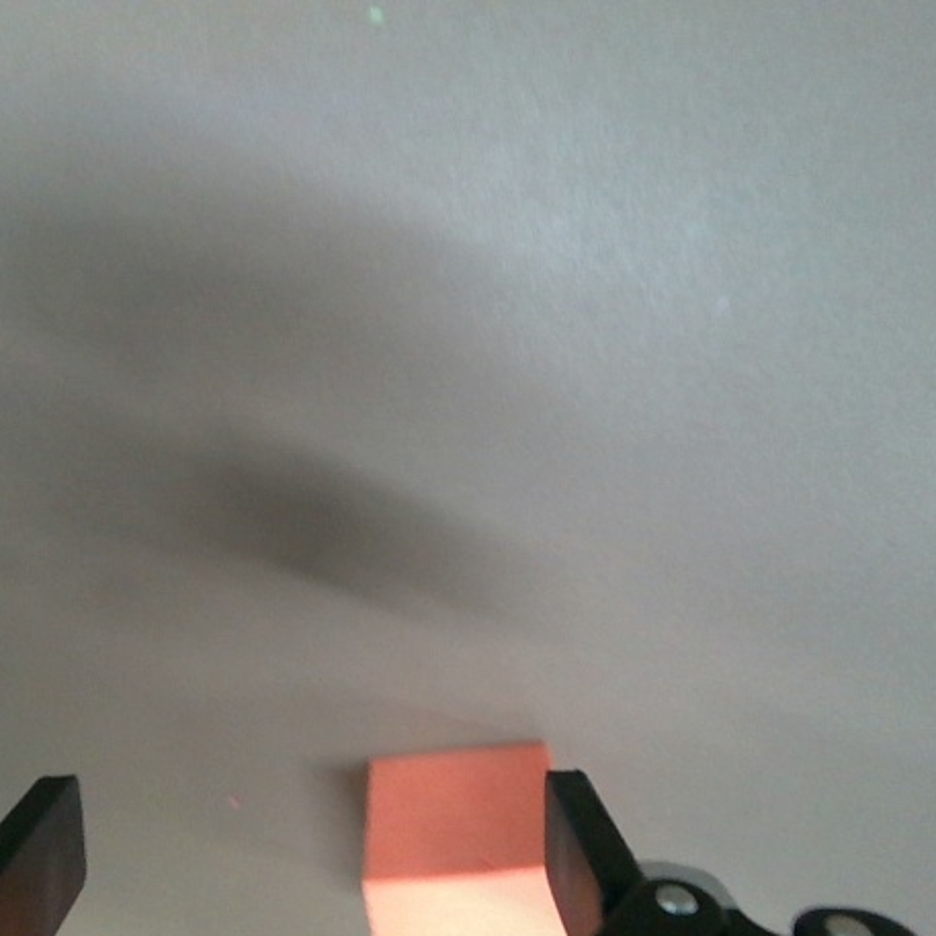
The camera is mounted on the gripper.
Measured from the fingertips in the gripper frame, the orange block at [455, 889] lies 3.8 cm right, 6.7 cm down and 6.5 cm forward.
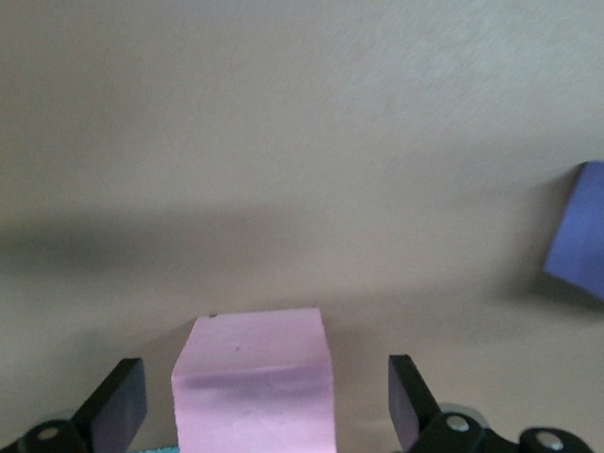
Measured from the fingertips in the gripper frame, the purple block at [596, 252] lies 14.1 cm right, 3.8 cm up and 2.2 cm forward.
